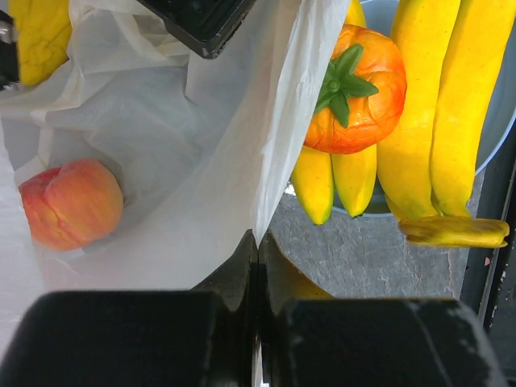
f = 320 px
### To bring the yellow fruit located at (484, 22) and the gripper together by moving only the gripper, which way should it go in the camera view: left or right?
Right.

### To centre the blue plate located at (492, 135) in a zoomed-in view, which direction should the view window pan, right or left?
Right.

